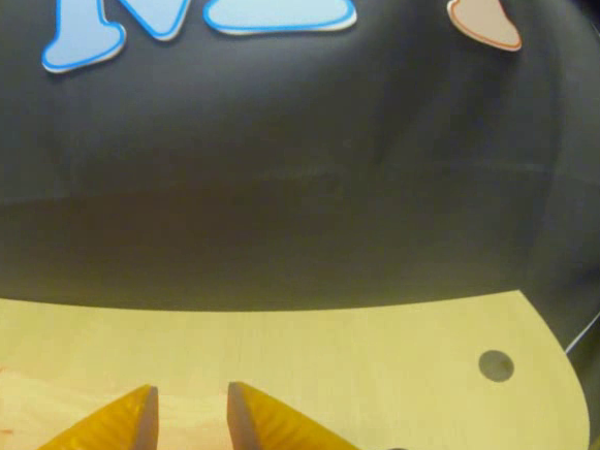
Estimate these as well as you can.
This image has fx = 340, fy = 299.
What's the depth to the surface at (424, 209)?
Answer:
Roughly 0.388 metres.
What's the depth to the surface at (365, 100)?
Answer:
Roughly 0.327 metres.
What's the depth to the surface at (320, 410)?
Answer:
Roughly 0.277 metres.
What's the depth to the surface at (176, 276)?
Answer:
Roughly 0.387 metres.
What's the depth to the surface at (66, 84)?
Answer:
Roughly 0.274 metres.
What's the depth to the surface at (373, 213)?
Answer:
Roughly 0.382 metres.
